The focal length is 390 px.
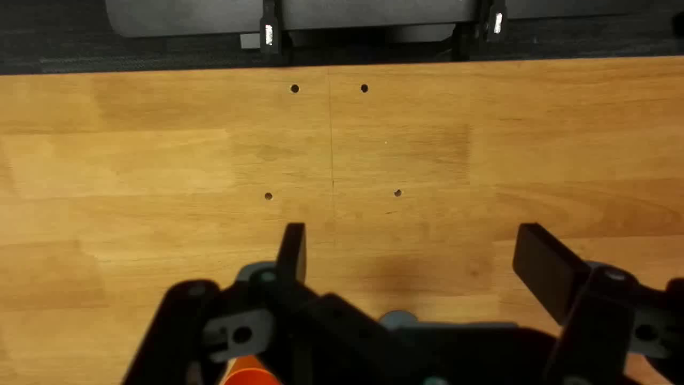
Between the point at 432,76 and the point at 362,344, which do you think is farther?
the point at 432,76

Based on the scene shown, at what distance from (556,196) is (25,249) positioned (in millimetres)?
676

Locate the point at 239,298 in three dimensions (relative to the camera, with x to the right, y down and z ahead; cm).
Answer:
(-2.9, 3.0, 11.2)

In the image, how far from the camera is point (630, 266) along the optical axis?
1.657ft

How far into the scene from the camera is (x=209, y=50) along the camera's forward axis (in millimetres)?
1260

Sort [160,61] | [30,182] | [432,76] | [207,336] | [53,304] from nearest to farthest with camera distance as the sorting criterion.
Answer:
[207,336], [432,76], [30,182], [53,304], [160,61]

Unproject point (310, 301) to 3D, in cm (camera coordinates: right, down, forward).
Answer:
(-0.8, 2.6, 9.6)

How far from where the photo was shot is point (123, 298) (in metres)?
0.521

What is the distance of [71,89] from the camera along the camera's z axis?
0.459 m

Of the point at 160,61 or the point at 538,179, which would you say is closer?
the point at 538,179

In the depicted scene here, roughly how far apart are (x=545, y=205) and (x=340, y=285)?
0.277 m

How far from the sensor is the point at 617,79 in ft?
1.478

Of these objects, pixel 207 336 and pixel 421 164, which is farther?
pixel 421 164

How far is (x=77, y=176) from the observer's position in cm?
48.3

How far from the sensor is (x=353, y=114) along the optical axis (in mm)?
462

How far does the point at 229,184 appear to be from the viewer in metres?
0.483

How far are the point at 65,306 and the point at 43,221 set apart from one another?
12.0 cm

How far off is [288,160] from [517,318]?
36.7 cm

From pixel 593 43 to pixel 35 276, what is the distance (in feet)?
5.075

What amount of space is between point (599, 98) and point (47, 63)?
1.549m

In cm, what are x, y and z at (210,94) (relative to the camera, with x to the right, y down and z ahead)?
(-15.4, -11.6, 45.8)

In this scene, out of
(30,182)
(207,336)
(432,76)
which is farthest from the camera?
(30,182)

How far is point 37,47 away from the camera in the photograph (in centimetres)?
127.5
